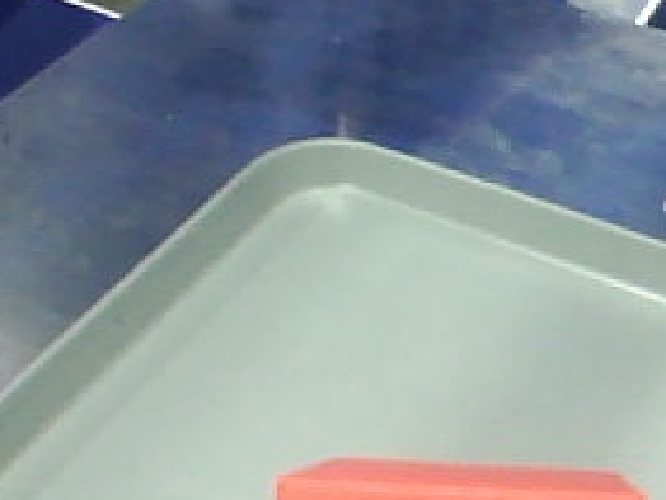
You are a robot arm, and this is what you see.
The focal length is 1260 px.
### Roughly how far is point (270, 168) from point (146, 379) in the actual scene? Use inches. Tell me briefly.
Best guess: 3.6 in.

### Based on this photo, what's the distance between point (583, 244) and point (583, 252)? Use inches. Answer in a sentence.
That's roughly 0.1 in.

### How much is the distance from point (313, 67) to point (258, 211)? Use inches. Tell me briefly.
3.5 in or so.

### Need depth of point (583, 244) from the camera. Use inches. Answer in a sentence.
It's roughly 15.6 in from the lens.

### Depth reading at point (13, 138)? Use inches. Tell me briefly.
Around 18.7 in.

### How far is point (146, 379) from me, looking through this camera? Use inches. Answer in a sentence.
It's 15.0 in away.

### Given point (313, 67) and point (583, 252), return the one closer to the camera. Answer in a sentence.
That would be point (583, 252).

